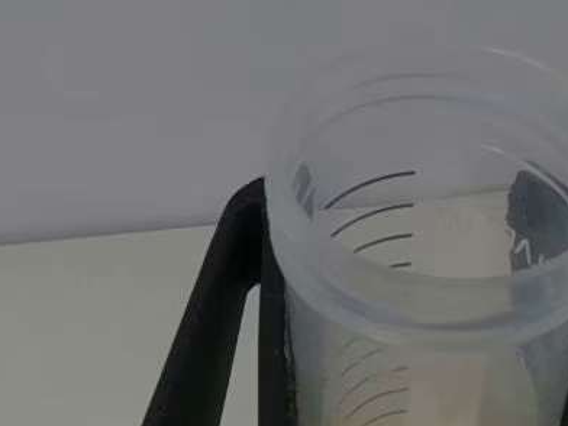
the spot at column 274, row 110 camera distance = 37.8 cm.
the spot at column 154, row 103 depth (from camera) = 37.1 cm.
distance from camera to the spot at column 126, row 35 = 35.0 cm.
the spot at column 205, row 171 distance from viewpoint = 39.4 cm.
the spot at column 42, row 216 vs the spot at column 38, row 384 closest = The spot at column 38, row 384.
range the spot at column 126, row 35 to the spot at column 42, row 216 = 9.4 cm.
